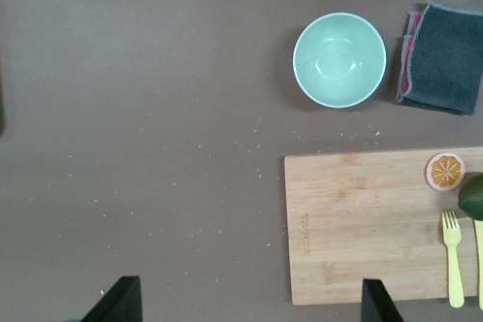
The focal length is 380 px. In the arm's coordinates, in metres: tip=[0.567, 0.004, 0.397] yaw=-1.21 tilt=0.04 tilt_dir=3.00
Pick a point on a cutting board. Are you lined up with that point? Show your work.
Cutting board: pixel (373, 217)
Going straight down, the gripper lands at: (275, 149)
Gap right in the picture ≈ 0.146 m
Gap up in the picture ≈ -0.103 m
Picture right, in the arm's axes = (cos(yaw), sin(yaw)) = (cos(-1.21), sin(-1.21)) = (0.353, -0.936)
Picture up, in the arm's axes = (-sin(yaw), cos(yaw)) = (0.936, 0.353)
Move = gap right * picture right + gap up * picture up = 0.146 * (0.353, -0.936) + (-0.103) * (0.936, 0.353) = (-0.045, -0.173) m
Target = tip + move = (0.567, 0.004) + (-0.045, -0.173) = (0.522, -0.169) m
Length of the move = sqrt((-0.045)^2 + (-0.173)^2) = 0.179 m
Lined up (within 0.02 m)? 0.179 >= 0.02, so no
